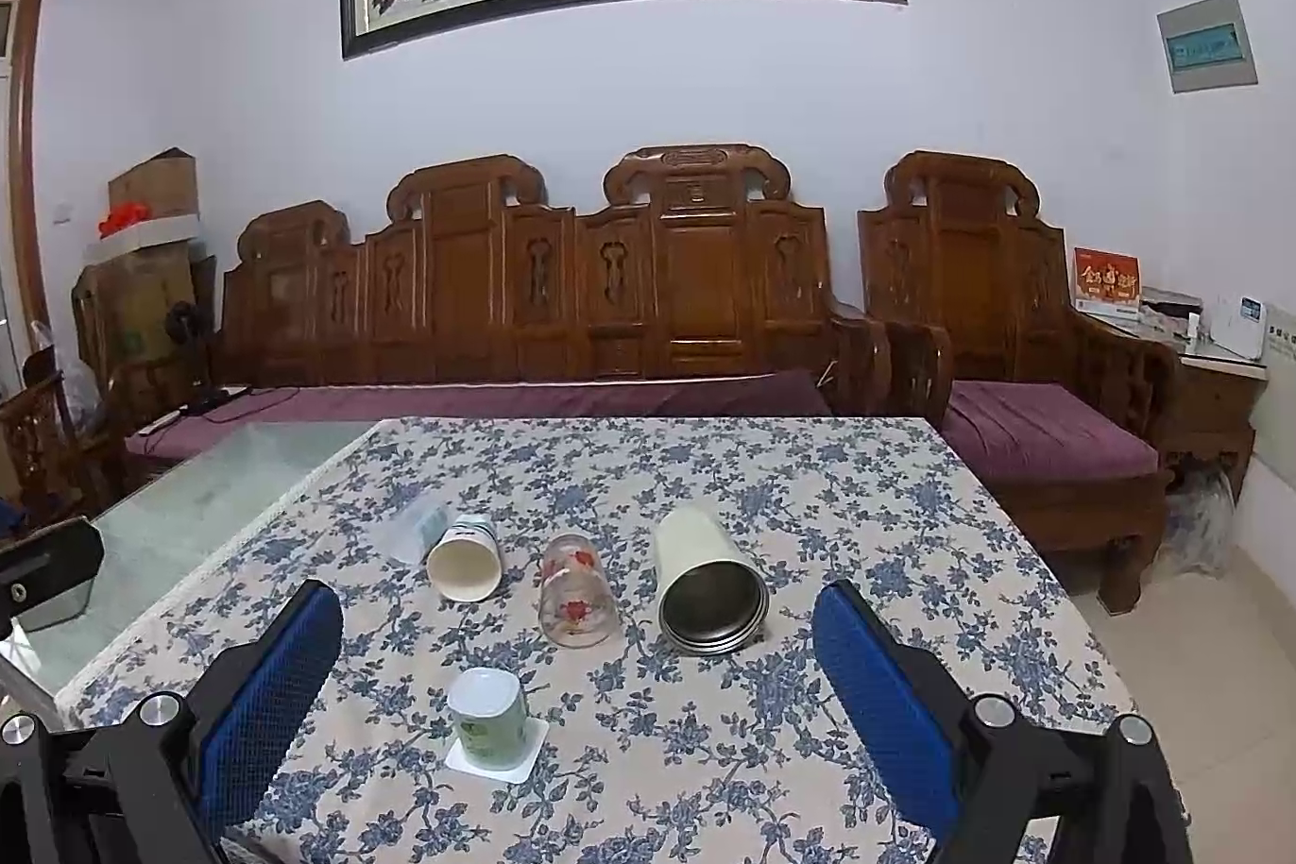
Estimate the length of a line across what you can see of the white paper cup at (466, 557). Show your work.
Real span ≈ 7.0 cm
Endpoints: (441, 538), (499, 582)
Span in pixels = sqrt((499 - 441)^2 + (582 - 538)^2) = 73 px
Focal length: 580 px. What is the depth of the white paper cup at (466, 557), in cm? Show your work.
Depth = focal length * real span / span in pixels = 580 * 7.0 / 73 = 55.6 cm
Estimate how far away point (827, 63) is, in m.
1.31
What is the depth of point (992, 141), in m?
1.24
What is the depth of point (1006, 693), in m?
0.33
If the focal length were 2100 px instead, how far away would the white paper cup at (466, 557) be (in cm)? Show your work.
Depth = focal length * real span / span in pixels = 2100 * 7.0 / 73 = 201.4 cm
